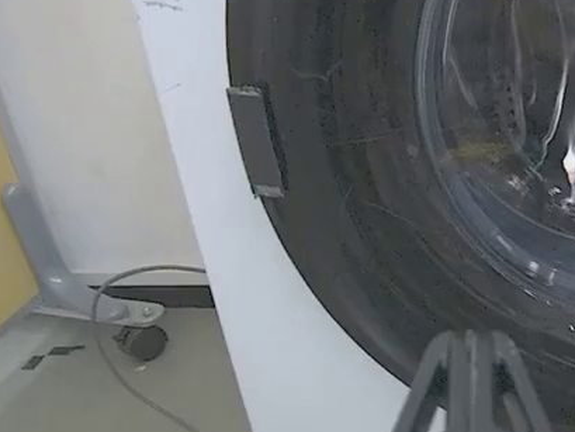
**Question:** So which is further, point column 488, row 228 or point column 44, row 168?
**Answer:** point column 44, row 168

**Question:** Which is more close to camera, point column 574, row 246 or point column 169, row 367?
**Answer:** point column 574, row 246

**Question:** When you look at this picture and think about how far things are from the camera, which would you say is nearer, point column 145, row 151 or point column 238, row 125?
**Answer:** point column 238, row 125

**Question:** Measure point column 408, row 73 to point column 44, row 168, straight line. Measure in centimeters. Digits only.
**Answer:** 91.2

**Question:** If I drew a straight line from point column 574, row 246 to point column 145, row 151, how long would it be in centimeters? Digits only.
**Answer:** 81.5

